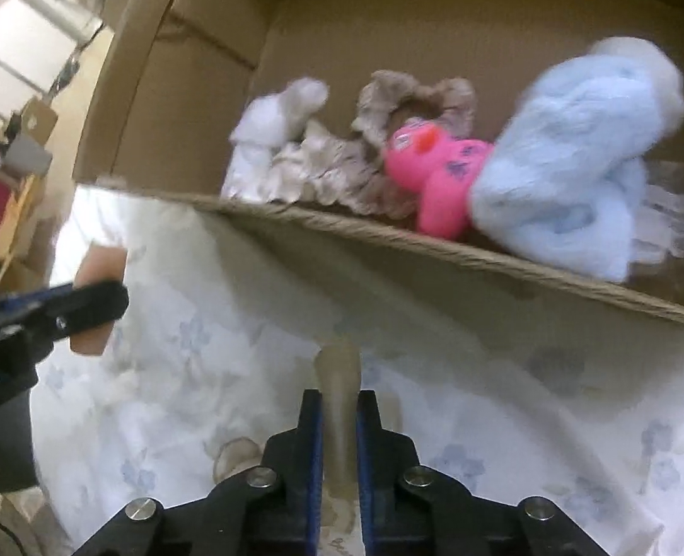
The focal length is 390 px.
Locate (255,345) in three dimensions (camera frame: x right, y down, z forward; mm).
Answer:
(-42, 33, 183)

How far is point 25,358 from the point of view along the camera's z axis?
0.278 ft

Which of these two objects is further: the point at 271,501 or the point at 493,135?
the point at 493,135

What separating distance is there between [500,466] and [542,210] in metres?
0.101

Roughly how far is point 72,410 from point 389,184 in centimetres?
25.4

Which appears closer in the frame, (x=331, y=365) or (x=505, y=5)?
(x=331, y=365)

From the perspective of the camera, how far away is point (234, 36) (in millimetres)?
197

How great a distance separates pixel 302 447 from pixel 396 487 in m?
0.028

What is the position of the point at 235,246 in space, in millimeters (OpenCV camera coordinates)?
(-57, -17, 202)

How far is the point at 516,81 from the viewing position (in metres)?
0.158

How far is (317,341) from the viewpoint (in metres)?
0.174

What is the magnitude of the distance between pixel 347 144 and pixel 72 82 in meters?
2.520

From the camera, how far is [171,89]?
17.1 centimetres

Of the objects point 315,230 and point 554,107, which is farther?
point 315,230

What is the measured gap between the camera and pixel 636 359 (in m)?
0.125

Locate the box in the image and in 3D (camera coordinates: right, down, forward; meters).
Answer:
[510,9], at (0.090, -0.146, 0.158)

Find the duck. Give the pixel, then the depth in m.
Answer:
(437,169), 0.133 m

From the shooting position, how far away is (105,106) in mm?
141

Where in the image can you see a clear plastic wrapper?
(671, 220)

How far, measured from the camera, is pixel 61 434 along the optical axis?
212mm
